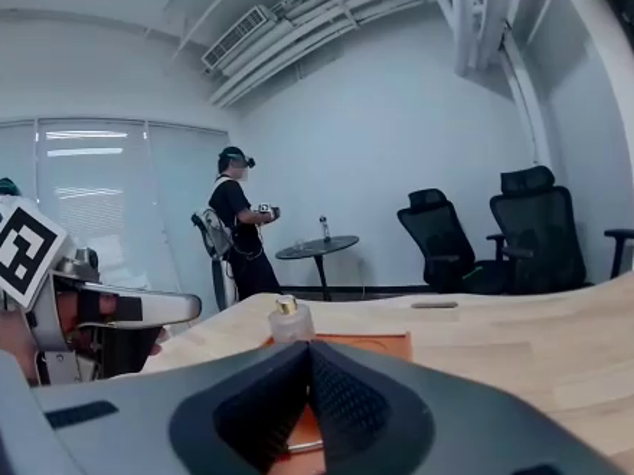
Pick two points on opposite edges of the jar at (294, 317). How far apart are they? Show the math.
Actual size ≈ 6.3 cm
Edge pixels: (270, 321), (311, 315)
Apparent size = √((311 - 270)² + (321 - 315)²) = 41 px
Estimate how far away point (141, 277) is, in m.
1.73
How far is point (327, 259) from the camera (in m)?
2.48
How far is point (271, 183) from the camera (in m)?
2.70
